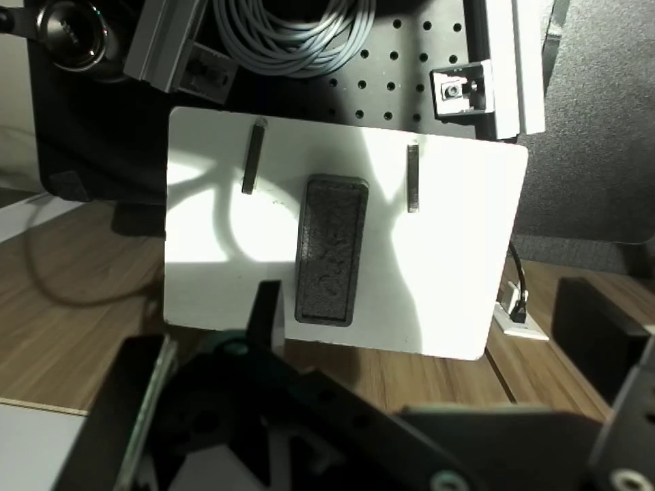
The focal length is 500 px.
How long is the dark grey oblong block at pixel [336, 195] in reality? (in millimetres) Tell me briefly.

The estimate for the length of the dark grey oblong block at pixel [336, 195] is 131mm.

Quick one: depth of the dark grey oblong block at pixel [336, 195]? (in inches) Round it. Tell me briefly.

The dark grey oblong block at pixel [336, 195] appears at a camera distance of 17in.

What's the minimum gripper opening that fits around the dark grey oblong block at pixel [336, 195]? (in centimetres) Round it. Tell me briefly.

For the dark grey oblong block at pixel [336, 195], the width is 5cm.

